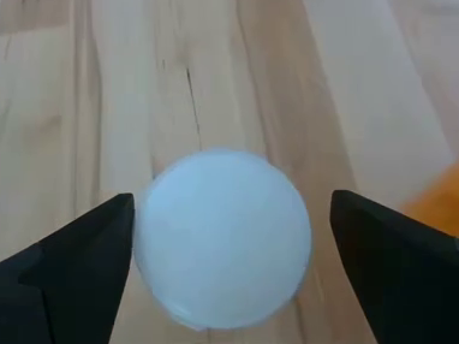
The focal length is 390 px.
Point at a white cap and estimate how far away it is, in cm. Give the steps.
Pixel: (221, 221)
Endpoints: (222, 149), (222, 327)
Size in pixels = 327 - 149 = 178 px
True size ≈ 4.4 cm
Depth = focal length × true size / size in pixels = 390 × 4.4 / 178 = 9.6 cm
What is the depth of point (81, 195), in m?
0.175
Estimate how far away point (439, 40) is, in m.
0.192
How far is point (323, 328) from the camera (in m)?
0.143
